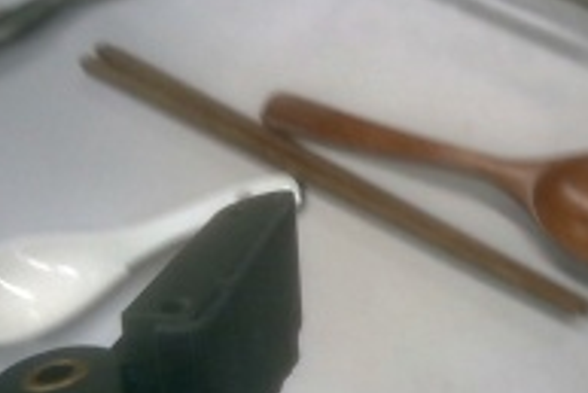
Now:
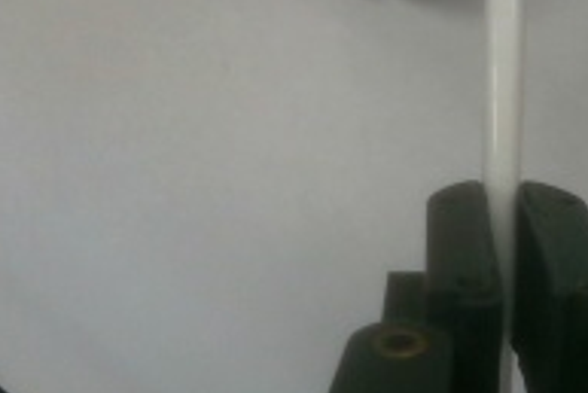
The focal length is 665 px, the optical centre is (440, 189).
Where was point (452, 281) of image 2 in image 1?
on the gripper
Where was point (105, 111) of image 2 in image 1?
out of view
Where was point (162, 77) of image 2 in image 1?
[398, 388]
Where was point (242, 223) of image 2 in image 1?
out of view
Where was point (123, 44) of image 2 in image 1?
[365, 357]
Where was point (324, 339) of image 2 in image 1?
out of view
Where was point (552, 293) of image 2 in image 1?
on the gripper
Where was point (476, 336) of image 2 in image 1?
on the gripper
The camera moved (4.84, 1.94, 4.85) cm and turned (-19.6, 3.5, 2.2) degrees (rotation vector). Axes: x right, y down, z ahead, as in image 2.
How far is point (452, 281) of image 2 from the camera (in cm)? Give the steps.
Same point in image 1: it moves with the camera, so can't triangulate
Depth by eye ≈ 7.7 cm
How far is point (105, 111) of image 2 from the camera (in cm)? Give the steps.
Same point in image 1: out of view, so can't triangulate
Depth by eye ≈ 18.0 cm
